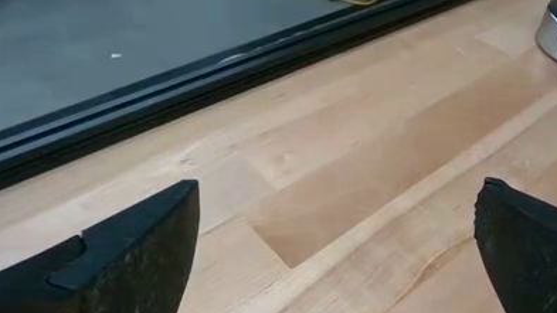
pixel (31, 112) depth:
162 cm
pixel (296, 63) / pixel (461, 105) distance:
14 cm
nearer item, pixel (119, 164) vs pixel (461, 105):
Pixel (119, 164)
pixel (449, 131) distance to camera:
34 cm
